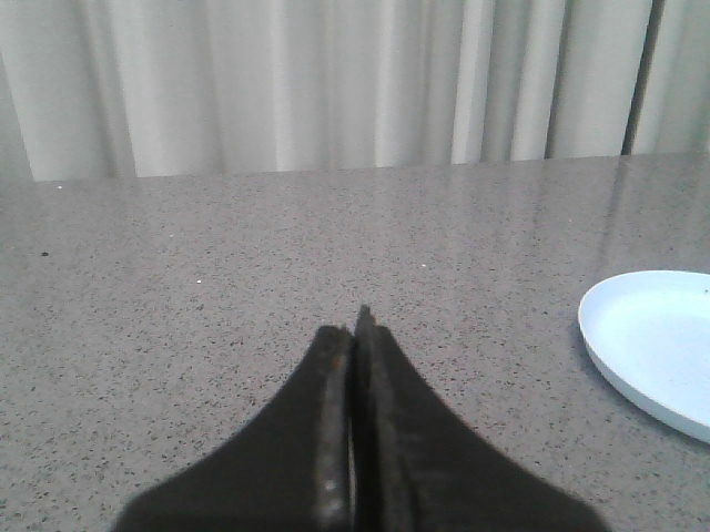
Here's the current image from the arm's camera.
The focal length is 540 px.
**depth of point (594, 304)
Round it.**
About 16 in

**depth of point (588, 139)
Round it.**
About 30 in

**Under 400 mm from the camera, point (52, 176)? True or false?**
False

